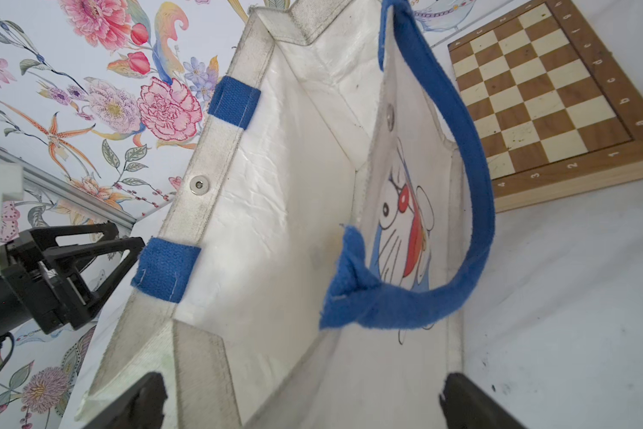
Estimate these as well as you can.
1. I need the approach-axis distance from the fingertips to the chequered board at (544, 115).
0.232 m
2. I need the approach-axis distance from the fingertips to the blue strap at (235, 97).
0.206 m
3. I need the approach-axis distance from the fingertips to the wooden chessboard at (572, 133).
0.203 m
